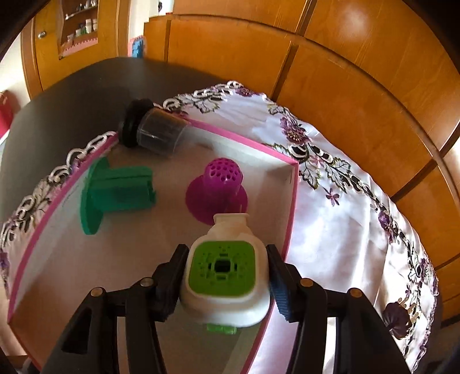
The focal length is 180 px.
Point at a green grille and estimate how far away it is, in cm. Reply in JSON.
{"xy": [222, 269], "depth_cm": 8.8}
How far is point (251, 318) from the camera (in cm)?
7.4
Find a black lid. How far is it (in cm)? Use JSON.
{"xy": [139, 107], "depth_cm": 14.3}
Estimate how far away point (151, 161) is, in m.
0.173
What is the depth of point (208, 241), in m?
0.101
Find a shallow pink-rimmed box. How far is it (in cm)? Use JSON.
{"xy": [115, 256], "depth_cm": 11.7}
